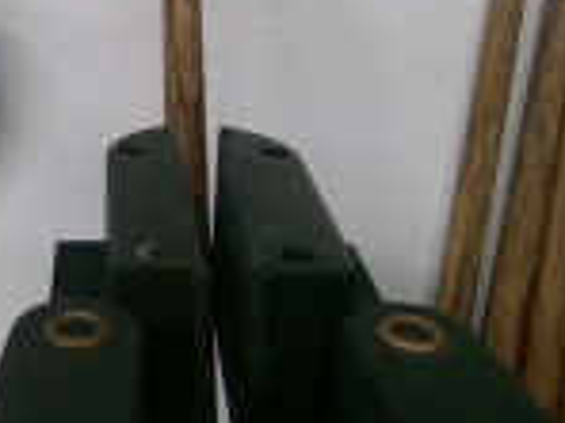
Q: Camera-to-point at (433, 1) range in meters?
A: 0.190
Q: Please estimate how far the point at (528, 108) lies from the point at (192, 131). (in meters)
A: 0.091
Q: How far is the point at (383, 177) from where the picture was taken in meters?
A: 0.172
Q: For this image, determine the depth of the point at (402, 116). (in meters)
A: 0.178
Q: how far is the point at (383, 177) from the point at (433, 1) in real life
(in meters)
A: 0.046
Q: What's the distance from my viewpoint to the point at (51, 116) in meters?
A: 0.172
